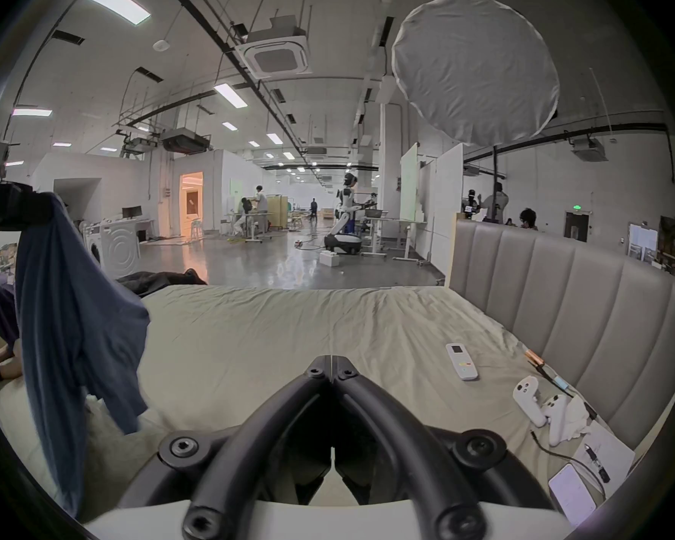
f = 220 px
<question>So how far away from us is the point at (394, 179) in this picture? Use cm.</question>
<answer>543.8 cm</answer>
<question>So how far away from us is the point at (414, 90) in this picture? Use cm.</question>
<answer>81.7 cm</answer>
<question>So how far away from us is the point at (328, 274) in this picture? Use cm.</question>
<answer>291.4 cm</answer>
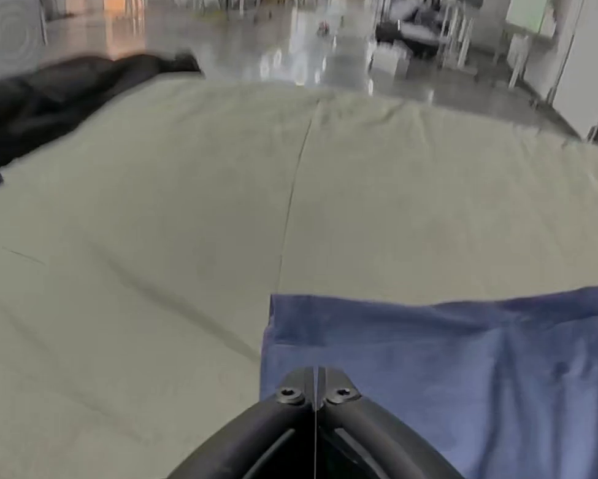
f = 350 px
<question>So how far away from us is the point at (374, 260) in this picture? Use cm.</question>
<answer>35.1 cm</answer>
<question>So how far away from us is the point at (362, 214) in this picture? Use cm.</question>
<answer>40.8 cm</answer>
<question>So how far away from us is the point at (210, 309) in this picture? Use cm.</question>
<answer>28.8 cm</answer>
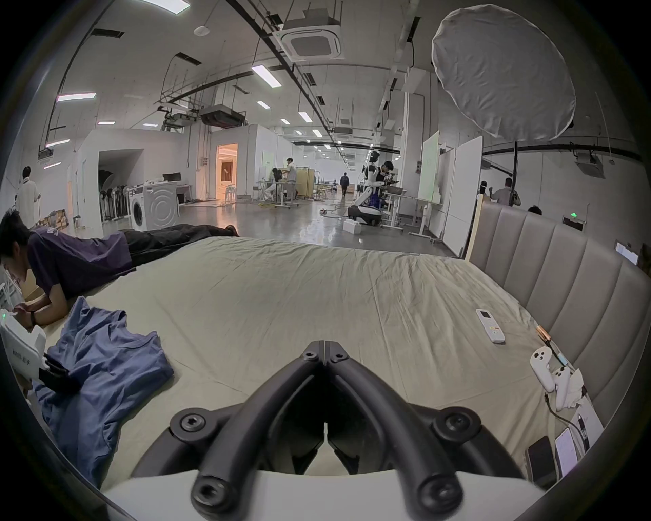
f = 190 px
<question>So how far away from us is the point at (445, 362) in this picture? Use cm.</question>
<answer>31.6 cm</answer>
<question>So how far away from us is the point at (242, 114) in this picture? Use cm.</question>
<answer>556.9 cm</answer>
<question>So how far away from us is the point at (263, 155) in this picture? Use cm.</question>
<answer>647.4 cm</answer>
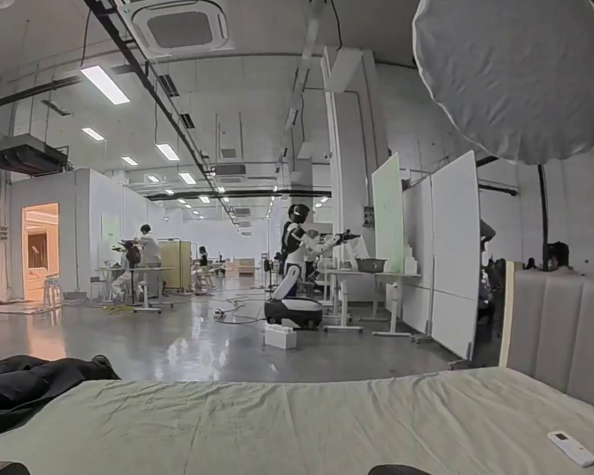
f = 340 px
<question>So how far away from us is the point at (11, 286) in this picture? Use cm.</question>
<answer>550.0 cm</answer>
<question>So how far away from us is the point at (373, 391) in this picture? Use cm.</question>
<answer>90.1 cm</answer>
<question>So how far away from us is the point at (269, 106) in this picture? Use cm.</question>
<answer>754.4 cm</answer>
